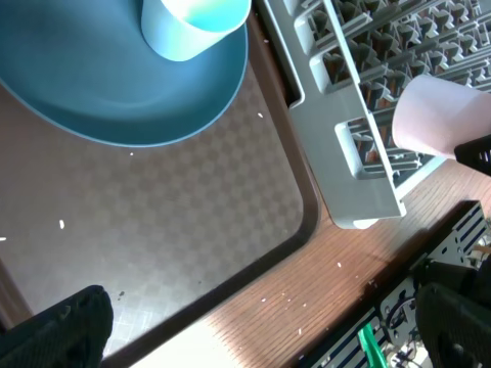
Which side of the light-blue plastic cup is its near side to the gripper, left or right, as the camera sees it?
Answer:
right
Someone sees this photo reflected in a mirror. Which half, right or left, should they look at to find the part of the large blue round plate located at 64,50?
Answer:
right
